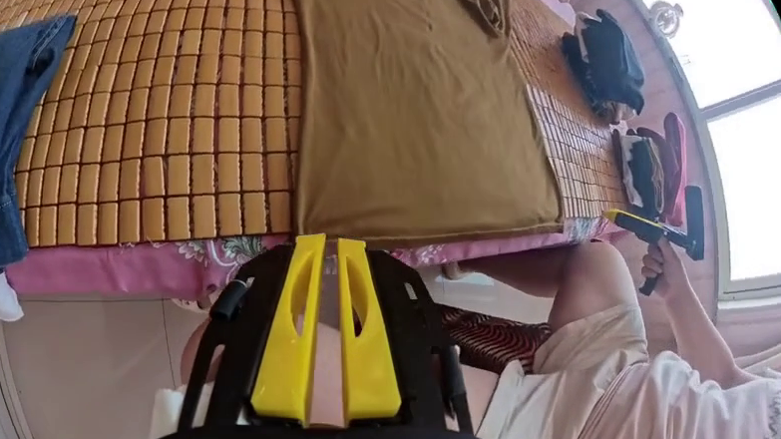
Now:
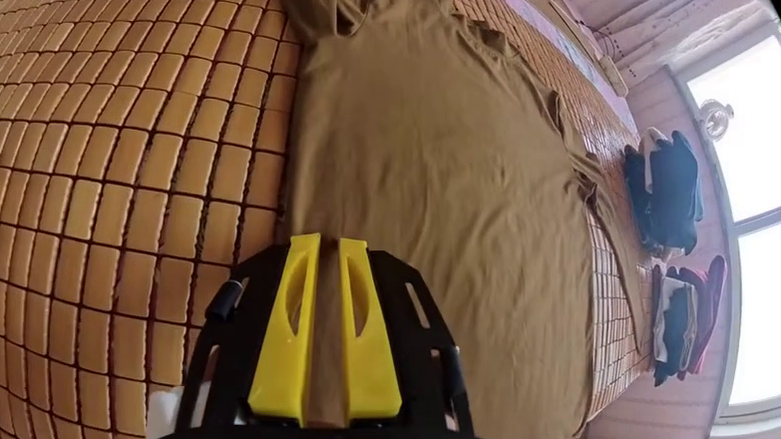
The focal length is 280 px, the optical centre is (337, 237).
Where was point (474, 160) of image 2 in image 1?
[407, 19]
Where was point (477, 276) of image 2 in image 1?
[421, 73]
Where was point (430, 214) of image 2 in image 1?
[382, 40]
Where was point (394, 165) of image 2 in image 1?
[356, 18]
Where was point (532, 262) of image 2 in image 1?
[464, 76]
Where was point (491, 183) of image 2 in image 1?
[421, 30]
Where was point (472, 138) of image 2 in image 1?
[404, 9]
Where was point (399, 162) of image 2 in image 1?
[358, 17]
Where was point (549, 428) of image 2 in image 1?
[521, 198]
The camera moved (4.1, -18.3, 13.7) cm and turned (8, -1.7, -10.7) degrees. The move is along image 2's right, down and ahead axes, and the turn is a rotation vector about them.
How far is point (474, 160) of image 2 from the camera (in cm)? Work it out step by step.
In image 1: (407, 19)
Lens distortion: too large to triangulate
Depth ≈ 24.9 cm
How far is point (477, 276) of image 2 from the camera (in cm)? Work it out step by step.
In image 1: (421, 73)
Lens distortion: too large to triangulate
Depth ≈ 22.1 cm
